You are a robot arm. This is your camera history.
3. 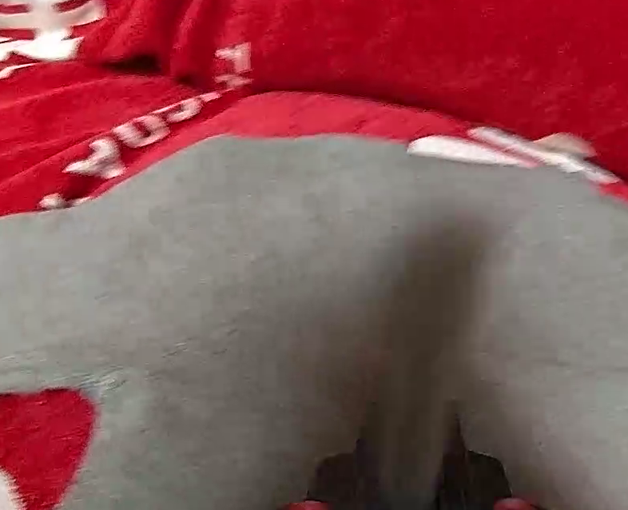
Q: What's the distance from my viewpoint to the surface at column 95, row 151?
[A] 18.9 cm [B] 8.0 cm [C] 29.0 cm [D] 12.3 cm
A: C
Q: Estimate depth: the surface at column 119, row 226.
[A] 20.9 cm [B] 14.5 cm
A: A
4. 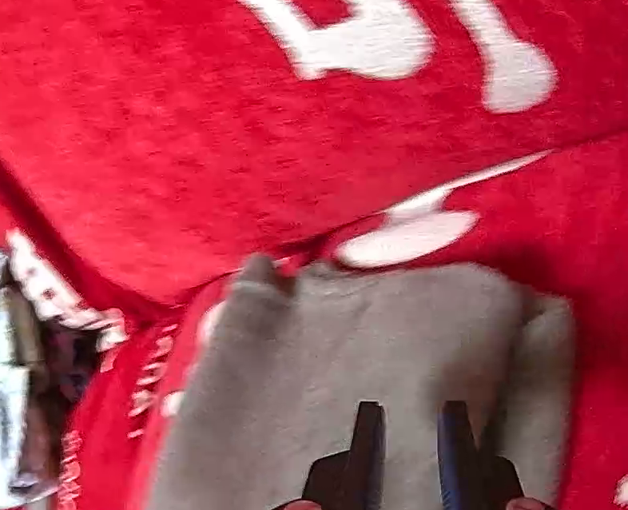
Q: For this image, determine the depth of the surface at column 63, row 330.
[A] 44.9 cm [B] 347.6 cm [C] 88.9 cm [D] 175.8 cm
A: C
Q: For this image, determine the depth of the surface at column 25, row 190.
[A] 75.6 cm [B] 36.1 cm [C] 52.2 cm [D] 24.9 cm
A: C
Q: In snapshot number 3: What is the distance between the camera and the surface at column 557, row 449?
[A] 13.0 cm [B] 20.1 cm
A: A
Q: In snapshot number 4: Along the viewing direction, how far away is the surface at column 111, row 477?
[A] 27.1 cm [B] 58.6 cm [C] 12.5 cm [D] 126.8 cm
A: B
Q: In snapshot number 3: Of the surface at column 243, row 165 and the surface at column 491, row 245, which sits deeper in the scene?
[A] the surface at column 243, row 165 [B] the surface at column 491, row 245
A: A
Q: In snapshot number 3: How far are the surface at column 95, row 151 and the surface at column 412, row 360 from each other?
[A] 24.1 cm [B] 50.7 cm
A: A
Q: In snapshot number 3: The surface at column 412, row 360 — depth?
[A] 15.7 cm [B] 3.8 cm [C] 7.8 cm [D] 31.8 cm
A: A
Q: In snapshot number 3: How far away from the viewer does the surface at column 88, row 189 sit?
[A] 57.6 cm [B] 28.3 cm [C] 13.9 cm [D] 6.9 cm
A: B
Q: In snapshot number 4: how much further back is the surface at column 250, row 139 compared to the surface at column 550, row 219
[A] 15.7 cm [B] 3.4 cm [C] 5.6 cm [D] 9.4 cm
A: B
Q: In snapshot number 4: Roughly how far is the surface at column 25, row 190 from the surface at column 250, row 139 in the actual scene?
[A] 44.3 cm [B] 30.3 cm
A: A
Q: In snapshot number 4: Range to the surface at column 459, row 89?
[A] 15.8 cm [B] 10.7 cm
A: A
